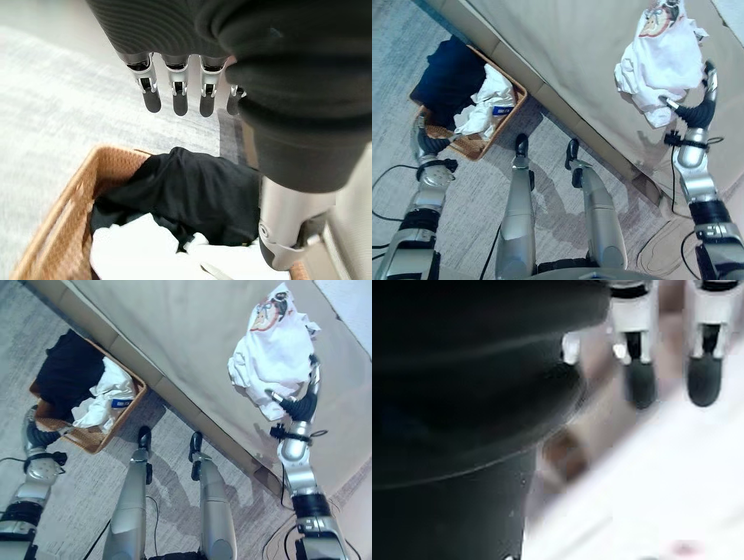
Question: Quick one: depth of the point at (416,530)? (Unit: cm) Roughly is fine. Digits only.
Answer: 6

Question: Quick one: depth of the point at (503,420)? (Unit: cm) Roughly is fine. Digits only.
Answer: 6

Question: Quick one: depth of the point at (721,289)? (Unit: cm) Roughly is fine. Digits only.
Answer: 14

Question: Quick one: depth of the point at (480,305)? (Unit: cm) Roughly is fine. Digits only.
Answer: 5

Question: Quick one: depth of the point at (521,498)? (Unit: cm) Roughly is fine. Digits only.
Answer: 7

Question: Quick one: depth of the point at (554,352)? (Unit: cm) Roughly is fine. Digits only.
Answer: 7

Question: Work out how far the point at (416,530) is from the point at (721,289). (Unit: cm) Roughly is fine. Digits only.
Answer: 12

